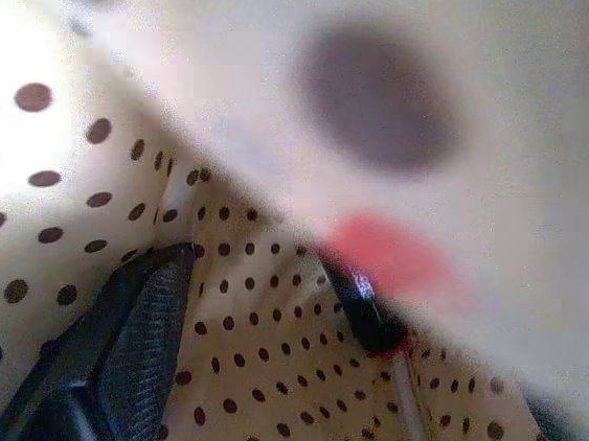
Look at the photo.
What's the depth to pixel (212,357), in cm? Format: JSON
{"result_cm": 10.4}

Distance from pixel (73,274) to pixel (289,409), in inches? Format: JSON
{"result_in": 2.6}

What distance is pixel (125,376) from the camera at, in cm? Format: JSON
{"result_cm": 6.2}

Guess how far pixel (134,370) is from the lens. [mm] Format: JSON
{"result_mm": 65}

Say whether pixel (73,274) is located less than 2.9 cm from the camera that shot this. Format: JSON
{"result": false}

